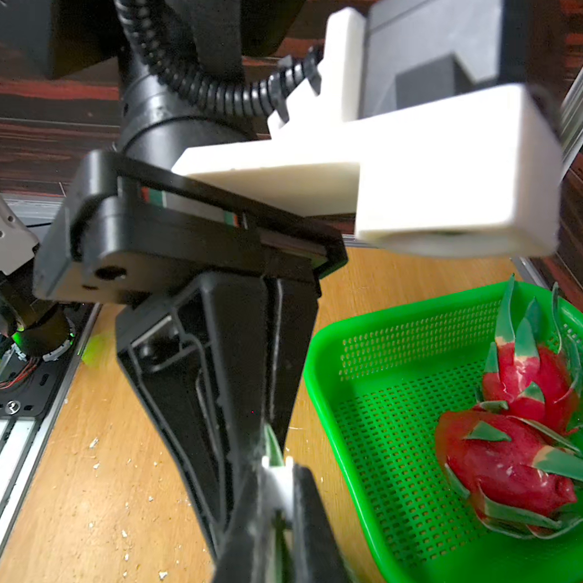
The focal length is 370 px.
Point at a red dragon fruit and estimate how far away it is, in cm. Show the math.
Pixel: (511, 467)
Edges: (521, 537), (574, 447)
Size in pixels = √((574 - 521)² + (537 - 447)²) = 104 px
Physical size ≈ 9.6 cm
Depth = focal length · physical size / size in pixels = 370 · 9.6 / 104 = 34.2 cm
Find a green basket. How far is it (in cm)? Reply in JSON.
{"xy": [394, 366], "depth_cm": 50.1}
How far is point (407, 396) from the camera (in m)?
0.485
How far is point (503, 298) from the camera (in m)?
0.485
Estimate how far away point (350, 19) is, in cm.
8.0
